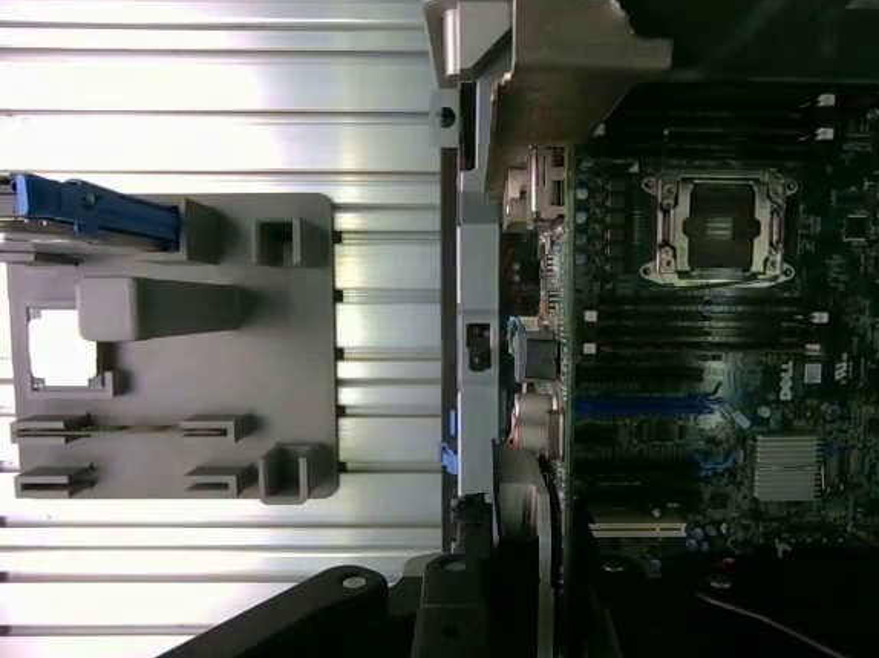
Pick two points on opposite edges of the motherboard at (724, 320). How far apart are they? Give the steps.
Real size ≈ 29.0 cm
Opposite edges: (713, 112), (738, 551)
Apparent size = √((738 - 713)² + (551 - 112)²) = 440 px
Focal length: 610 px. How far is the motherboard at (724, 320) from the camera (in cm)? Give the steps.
Distance from the camera = focal length · real size / apparent size = 610 · 29.0 / 440 = 40.2 cm
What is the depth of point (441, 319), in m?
0.397
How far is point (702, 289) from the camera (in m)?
0.393
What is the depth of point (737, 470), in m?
0.405
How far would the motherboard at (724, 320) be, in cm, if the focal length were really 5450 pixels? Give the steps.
Distance from the camera = focal length · real size / apparent size = 5450 · 29.0 / 440 = 359.2 cm
